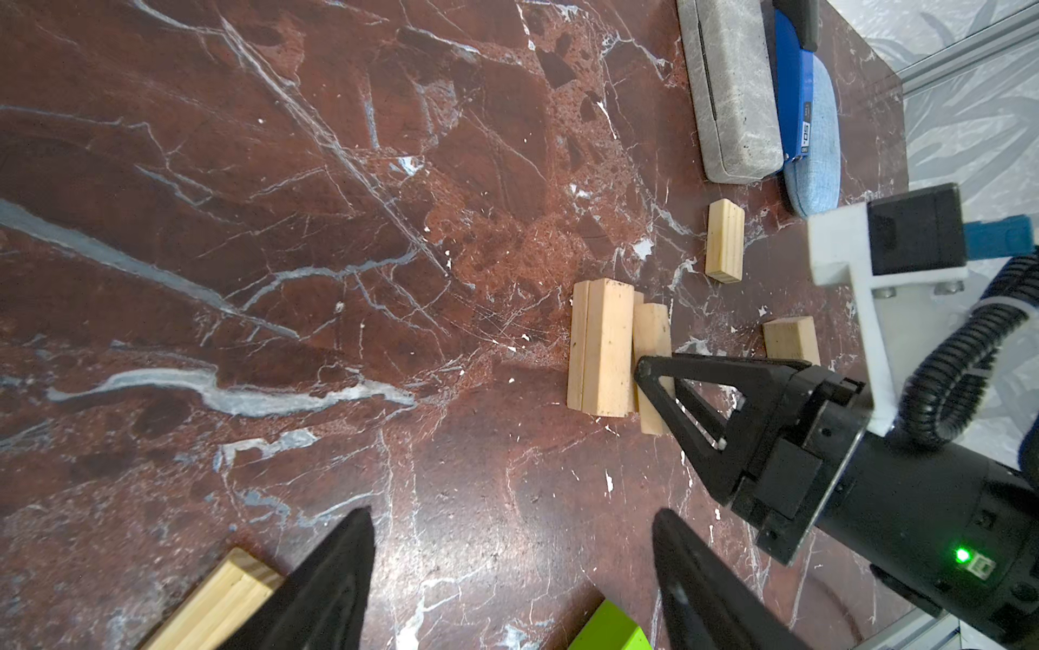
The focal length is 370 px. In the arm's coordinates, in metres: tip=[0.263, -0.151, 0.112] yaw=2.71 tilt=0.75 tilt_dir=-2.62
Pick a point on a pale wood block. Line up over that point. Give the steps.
Pale wood block: pixel (791, 342)
Going straight down, the gripper lands at: (414, 455)
Error right in the picture ≈ 0.320 m
Error up in the picture ≈ 0.063 m
Picture right, in the arm's axes = (cos(yaw), sin(yaw)) = (cos(2.71), sin(2.71)) = (-0.908, 0.418)
Picture up, in the arm's axes = (-sin(yaw), cos(yaw)) = (-0.418, -0.908)
Move = error right × picture right + error up × picture up = 0.320 × (-0.908, 0.418) + 0.063 × (-0.418, -0.908) = (-0.317, 0.077) m
New position = tip + move = (0.263, -0.151) + (-0.317, 0.077) = (-0.054, -0.074) m
Distance to move = √((-0.317)² + 0.077²) = 0.326 m
Lined up before moving (within 0.02 m)? 0.326 ≥ 0.02, so no
